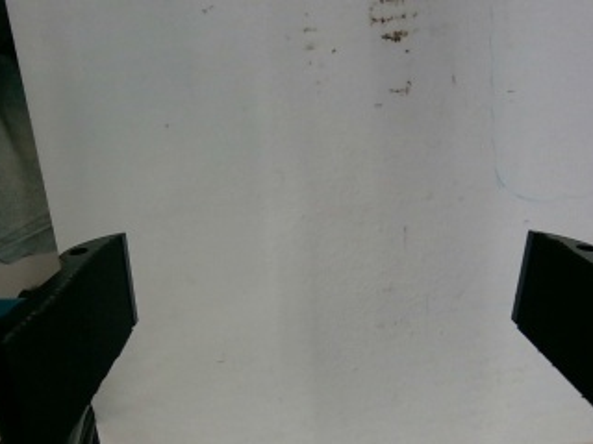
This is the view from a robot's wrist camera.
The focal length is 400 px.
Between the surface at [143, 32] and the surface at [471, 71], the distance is 0.212 m.
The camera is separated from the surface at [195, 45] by 0.252 m.
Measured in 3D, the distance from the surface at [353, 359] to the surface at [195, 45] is 0.242 m.
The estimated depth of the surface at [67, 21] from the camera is 0.245 m.
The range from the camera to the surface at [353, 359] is 0.296 m.
